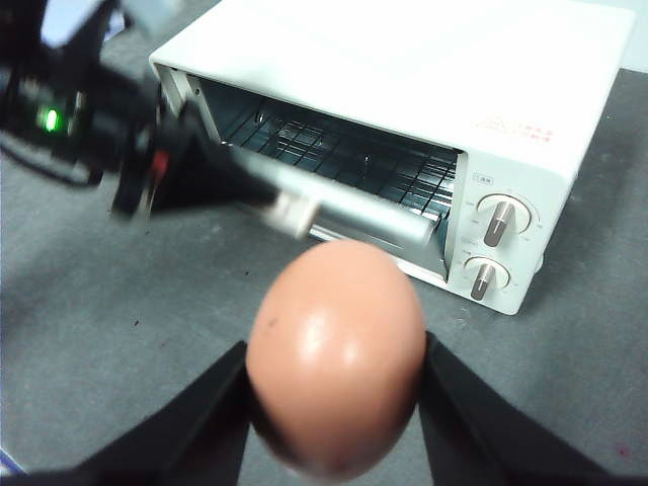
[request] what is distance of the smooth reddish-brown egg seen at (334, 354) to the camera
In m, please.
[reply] About 0.094m from the camera.
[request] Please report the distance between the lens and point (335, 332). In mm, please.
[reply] Maybe 96mm.
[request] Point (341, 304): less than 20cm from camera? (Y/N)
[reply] Y
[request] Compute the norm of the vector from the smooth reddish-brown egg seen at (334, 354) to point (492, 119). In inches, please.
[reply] About 10.2in, straight-line.
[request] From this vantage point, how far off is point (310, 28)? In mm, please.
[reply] 404mm or so.
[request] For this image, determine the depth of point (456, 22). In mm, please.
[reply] I'd estimate 384mm.
